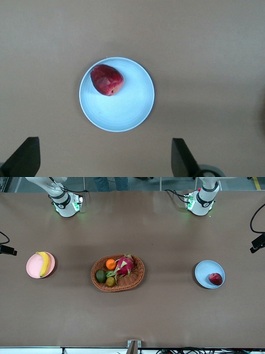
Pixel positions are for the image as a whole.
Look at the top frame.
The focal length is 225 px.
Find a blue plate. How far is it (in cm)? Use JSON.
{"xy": [123, 110], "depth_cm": 61.6}
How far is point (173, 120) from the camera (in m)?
0.62
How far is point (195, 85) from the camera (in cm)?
62.0
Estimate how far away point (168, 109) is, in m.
0.62
